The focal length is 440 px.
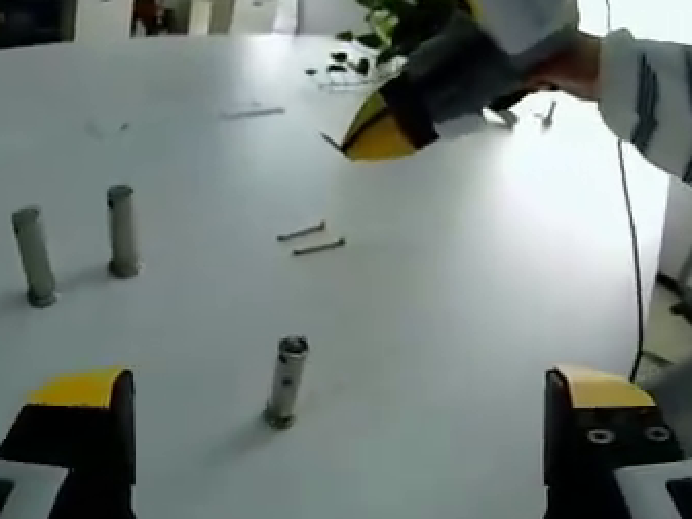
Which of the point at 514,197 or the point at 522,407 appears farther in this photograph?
the point at 514,197

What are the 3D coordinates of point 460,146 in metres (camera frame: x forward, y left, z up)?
(0.673, -0.188, 0.179)

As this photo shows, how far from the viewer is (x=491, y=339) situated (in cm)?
31.9

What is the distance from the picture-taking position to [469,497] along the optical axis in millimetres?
210

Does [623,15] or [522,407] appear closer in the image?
[522,407]

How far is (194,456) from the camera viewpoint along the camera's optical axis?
0.653 ft

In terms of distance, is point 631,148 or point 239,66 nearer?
point 239,66

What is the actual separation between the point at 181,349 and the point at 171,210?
0.159 metres

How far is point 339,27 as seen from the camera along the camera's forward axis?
1.673 m

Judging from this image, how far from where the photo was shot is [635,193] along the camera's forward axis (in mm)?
704

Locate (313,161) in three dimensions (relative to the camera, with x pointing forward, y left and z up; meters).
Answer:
(0.506, 0.039, 0.116)

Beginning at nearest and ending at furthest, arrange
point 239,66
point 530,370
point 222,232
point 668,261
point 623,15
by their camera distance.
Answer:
1. point 530,370
2. point 222,232
3. point 239,66
4. point 623,15
5. point 668,261

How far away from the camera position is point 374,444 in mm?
231

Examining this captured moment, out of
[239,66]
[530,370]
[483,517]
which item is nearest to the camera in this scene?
[483,517]

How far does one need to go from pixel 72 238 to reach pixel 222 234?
0.418ft

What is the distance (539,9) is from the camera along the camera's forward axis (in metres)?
0.190

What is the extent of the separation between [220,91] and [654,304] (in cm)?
202.9

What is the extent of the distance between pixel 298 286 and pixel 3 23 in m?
5.038

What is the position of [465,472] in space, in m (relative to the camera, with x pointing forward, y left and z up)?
(0.223, -0.067, -0.125)

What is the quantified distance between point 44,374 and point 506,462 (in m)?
0.274

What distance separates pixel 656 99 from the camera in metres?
0.209

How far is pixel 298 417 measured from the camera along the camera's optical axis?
0.235m

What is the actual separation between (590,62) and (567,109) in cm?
124.1
